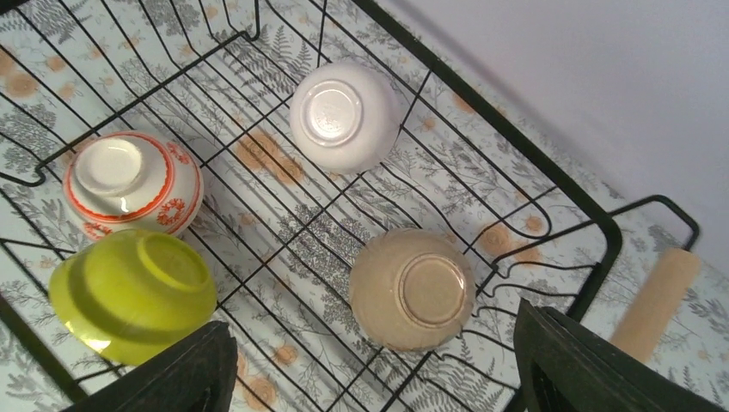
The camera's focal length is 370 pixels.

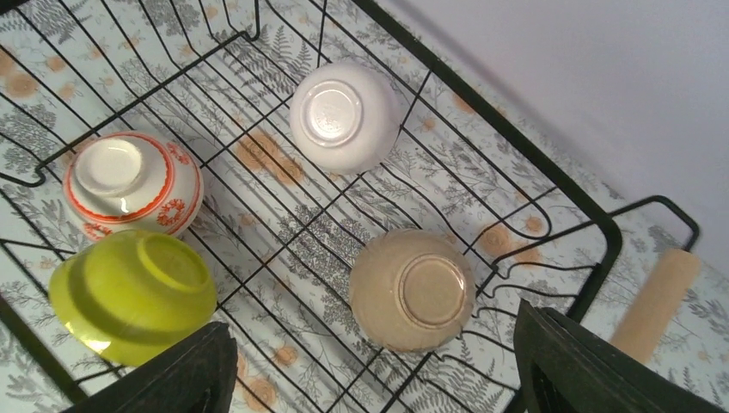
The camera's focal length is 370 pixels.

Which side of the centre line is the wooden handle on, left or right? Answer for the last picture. right
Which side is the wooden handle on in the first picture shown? right
